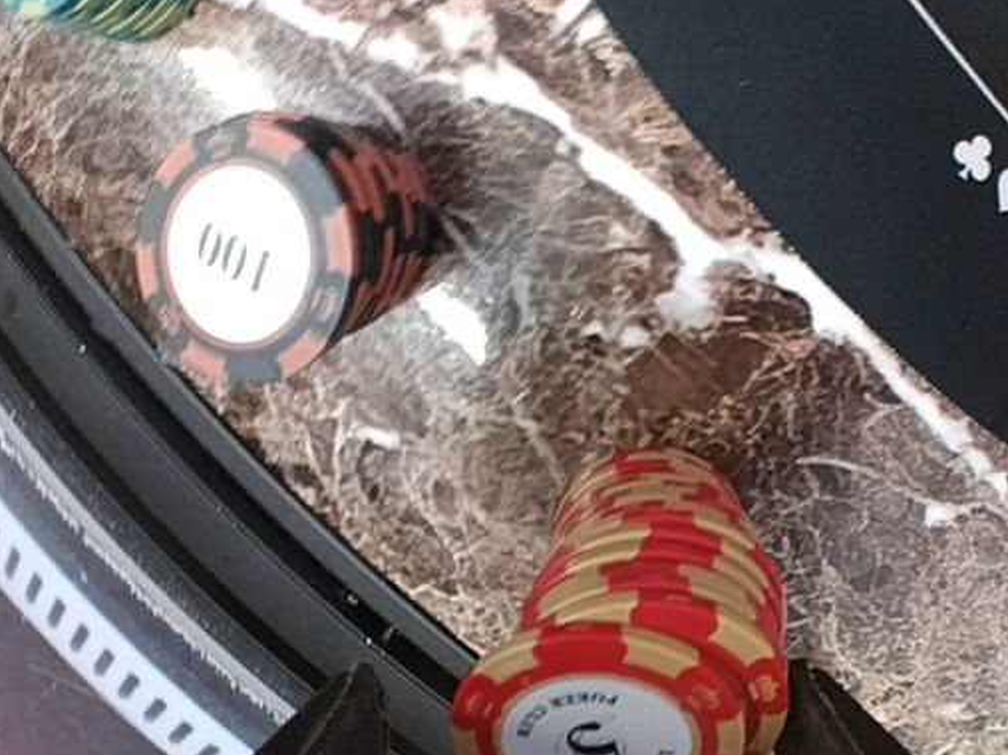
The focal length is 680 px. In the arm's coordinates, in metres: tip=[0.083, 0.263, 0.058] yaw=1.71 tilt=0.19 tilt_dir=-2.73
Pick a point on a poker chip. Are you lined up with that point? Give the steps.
Poker chip: at (285, 227)
Where the gripper would land: (580, 708)
Error right in the picture ≈ -0.042 m
Error up in the picture ≈ 0.069 m
Picture right, in the arm's axes = (cos(yaw), sin(yaw)) = (cos(1.71), sin(1.71)) = (-0.139, 0.990)
Picture up, in the arm's axes = (-sin(yaw), cos(yaw)) = (-0.990, -0.139)
Move = error right * picture right + error up * picture up = -0.042 * (-0.139, 0.990) + 0.069 * (-0.990, -0.139) = (-0.062, -0.051) m
Target = tip + move = (0.083, 0.263) + (-0.062, -0.051) = (0.021, 0.212) m
Distance to move = sqrt((-0.062)^2 + (-0.051)^2) = 0.080 m
Lined up (within 0.02 m)? 0.080 >= 0.02, so no
